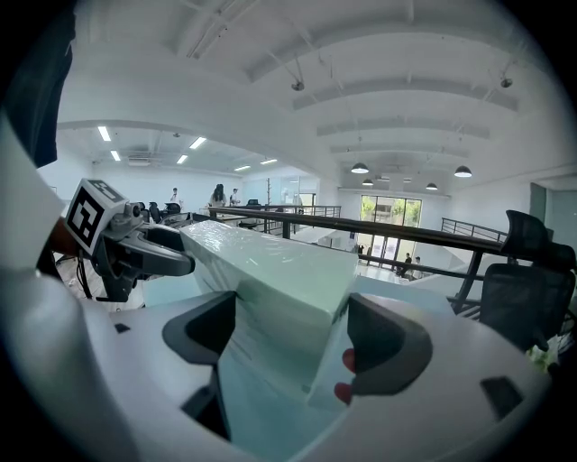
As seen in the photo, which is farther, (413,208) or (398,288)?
(413,208)

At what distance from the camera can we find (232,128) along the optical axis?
1.939 m

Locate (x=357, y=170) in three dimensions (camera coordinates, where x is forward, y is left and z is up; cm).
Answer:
(354.4, -205.1, 166.6)

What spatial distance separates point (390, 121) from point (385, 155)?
6.909 feet

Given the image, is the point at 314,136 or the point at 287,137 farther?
the point at 314,136

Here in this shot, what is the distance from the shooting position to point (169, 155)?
4152mm

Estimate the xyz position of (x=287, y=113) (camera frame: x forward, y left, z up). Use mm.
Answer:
(2949, 7, 2990)

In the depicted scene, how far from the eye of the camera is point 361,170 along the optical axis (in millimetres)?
3479

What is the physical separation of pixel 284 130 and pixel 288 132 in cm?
14.9

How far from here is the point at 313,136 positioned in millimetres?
4137

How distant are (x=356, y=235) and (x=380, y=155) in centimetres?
476.2

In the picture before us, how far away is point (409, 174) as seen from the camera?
4.527 metres

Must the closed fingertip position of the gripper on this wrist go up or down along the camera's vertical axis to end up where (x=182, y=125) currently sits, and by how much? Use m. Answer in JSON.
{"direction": "up", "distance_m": 1.427}

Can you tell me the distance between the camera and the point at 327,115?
125.58 inches

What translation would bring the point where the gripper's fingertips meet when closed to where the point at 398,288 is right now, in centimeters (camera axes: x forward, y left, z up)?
(42.9, -56.3, -25.6)

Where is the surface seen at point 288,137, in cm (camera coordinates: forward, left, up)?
(319.1, -4.1, 235.1)

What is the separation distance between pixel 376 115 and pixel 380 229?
414.5 centimetres

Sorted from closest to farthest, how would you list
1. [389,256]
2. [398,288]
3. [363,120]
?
1. [398,288]
2. [363,120]
3. [389,256]

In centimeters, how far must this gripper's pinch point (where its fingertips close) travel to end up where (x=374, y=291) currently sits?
64.2

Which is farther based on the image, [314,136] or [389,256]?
[389,256]

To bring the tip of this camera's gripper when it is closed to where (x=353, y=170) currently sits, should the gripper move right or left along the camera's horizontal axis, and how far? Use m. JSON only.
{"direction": "right", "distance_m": 1.992}

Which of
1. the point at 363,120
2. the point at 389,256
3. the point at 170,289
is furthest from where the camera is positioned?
the point at 389,256

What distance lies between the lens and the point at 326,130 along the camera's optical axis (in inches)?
153.20

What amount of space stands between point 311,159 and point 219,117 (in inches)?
127.40

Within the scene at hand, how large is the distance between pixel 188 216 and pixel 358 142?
18.535 feet

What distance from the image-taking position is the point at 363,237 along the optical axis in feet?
25.036

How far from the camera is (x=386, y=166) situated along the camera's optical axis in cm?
502.9
